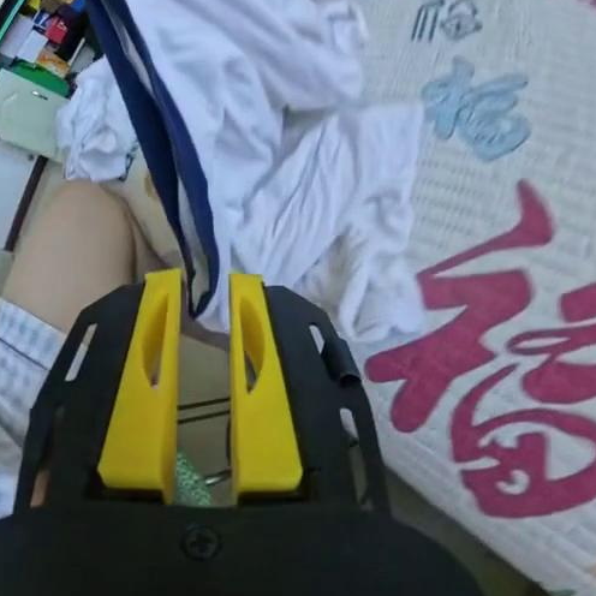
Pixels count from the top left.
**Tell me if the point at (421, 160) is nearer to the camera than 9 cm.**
no

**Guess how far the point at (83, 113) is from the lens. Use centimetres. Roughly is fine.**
45 cm

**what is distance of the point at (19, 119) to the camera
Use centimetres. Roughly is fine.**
137 cm

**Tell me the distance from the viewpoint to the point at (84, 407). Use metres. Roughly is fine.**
0.06 m

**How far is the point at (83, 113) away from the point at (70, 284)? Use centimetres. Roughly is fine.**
35 cm

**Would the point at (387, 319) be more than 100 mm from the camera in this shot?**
yes

